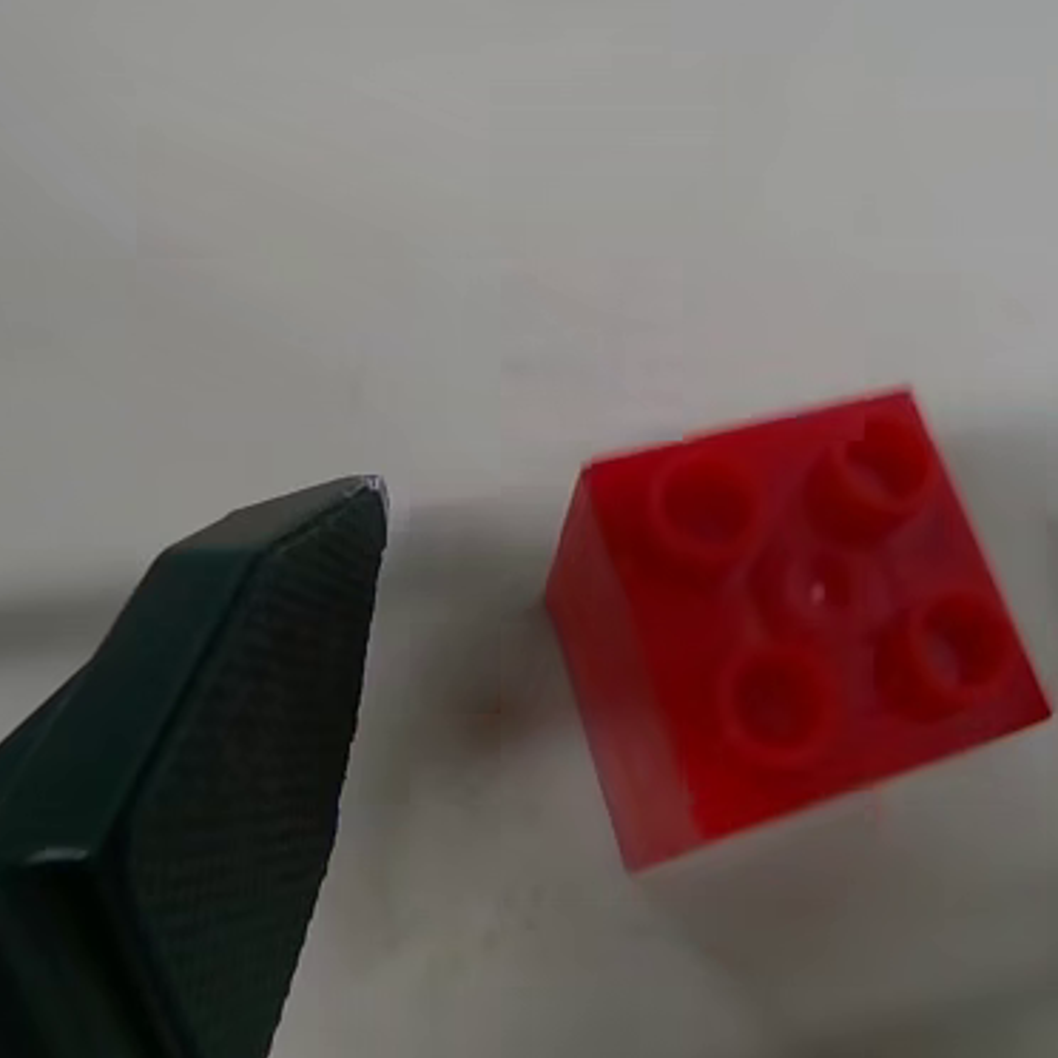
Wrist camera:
1. Can you estimate how wide the red cube at column 780, row 610 actually is?
(1) 70 millimeters
(2) 39 millimeters
(2)
2. Distance of the red cube at column 780, row 610 from the lens?
(1) 91 millimeters
(2) 154 millimeters
(3) 53 millimeters
(1)
